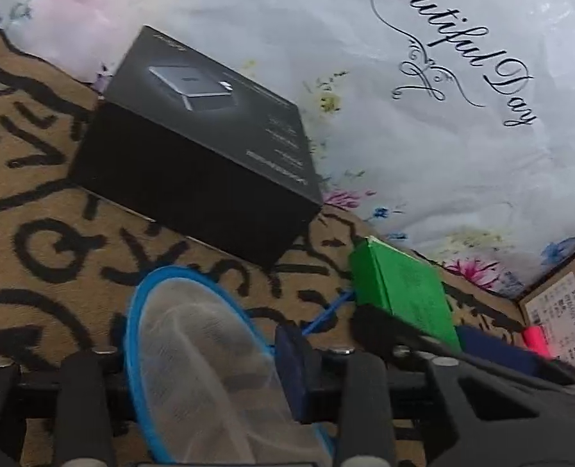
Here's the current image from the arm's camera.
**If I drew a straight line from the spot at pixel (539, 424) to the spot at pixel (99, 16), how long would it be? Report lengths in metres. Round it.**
Around 0.26 m.

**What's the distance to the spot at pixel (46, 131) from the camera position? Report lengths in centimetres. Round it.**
Around 18 cm.

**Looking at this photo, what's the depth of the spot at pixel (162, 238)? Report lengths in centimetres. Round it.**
Around 19 cm.

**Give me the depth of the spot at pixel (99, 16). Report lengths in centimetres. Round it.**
Around 22 cm.

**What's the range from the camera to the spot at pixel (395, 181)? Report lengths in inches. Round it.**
Around 12 in.

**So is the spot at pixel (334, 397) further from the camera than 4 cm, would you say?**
Yes.

